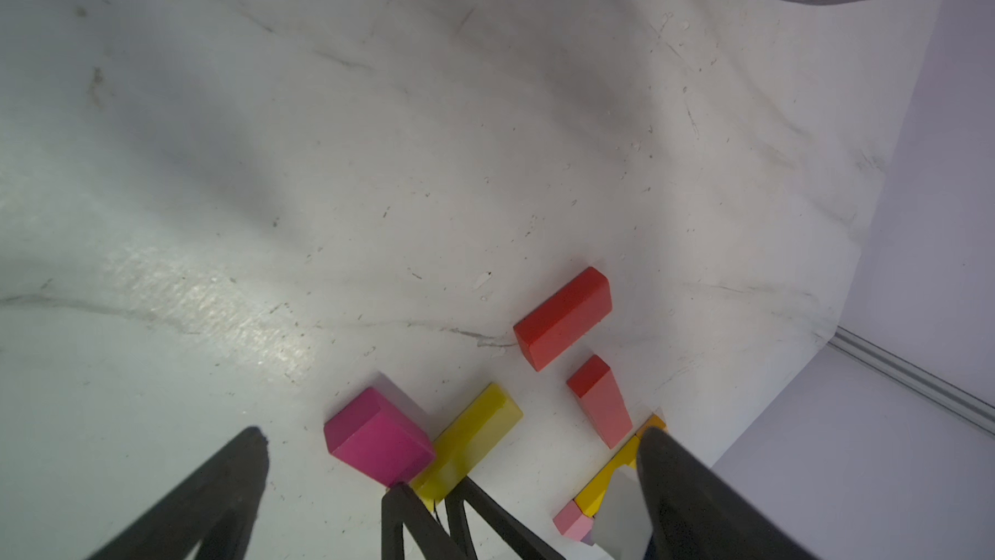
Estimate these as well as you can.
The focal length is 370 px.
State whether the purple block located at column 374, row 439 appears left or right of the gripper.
left

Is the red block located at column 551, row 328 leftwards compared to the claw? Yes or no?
no

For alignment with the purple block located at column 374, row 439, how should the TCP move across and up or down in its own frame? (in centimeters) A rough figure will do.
left: 4 centimeters, then down: 7 centimeters

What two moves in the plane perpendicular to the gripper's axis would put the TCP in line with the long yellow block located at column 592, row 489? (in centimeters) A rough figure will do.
right: 14 centimeters, then down: 30 centimeters

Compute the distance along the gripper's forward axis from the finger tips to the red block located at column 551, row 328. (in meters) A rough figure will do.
approx. 0.10 meters

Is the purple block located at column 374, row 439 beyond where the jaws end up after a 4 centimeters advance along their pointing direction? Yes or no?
yes

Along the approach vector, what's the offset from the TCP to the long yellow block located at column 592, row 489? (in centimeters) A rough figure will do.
approx. 17 centimeters

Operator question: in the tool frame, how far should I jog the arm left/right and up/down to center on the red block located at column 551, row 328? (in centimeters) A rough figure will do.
right: 5 centimeters, then down: 5 centimeters

